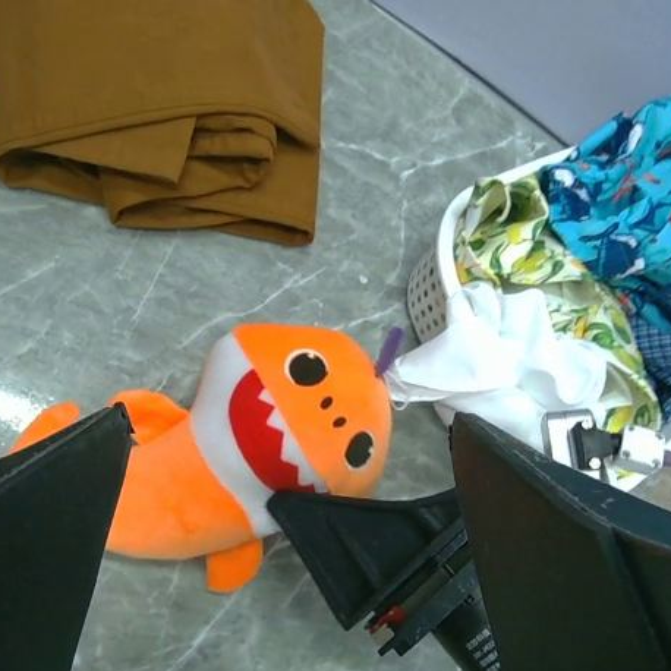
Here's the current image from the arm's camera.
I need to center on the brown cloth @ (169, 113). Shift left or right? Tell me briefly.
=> Pretty sure it's left.
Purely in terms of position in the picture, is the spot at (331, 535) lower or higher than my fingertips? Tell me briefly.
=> In the picture, the spot at (331, 535) appears lower than the fingertips.
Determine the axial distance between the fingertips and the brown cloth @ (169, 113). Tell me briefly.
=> The brown cloth @ (169, 113) is 248 millimeters ahead.
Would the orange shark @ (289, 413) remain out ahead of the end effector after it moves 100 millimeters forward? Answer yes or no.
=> No.
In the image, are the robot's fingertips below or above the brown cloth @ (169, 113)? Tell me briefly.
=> In the image, the robot's fingertips are below the brown cloth @ (169, 113).
